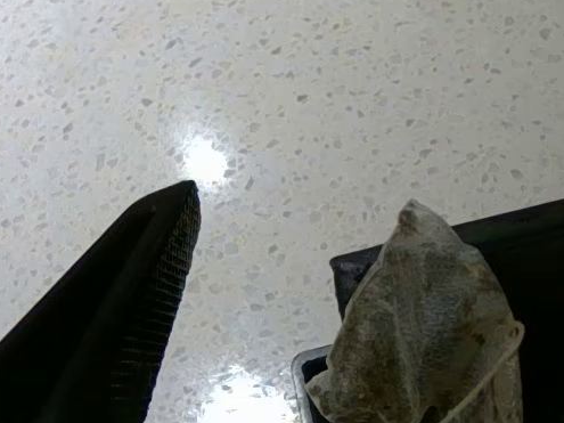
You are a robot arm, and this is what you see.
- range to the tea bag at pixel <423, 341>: 12.4 centimeters
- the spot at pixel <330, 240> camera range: 24.9 centimeters
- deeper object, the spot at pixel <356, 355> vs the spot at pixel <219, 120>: the spot at pixel <219, 120>
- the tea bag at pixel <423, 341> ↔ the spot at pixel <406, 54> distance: 17.6 centimeters
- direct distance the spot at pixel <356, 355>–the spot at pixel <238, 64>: 18.7 centimeters
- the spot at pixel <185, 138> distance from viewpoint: 28.0 centimeters
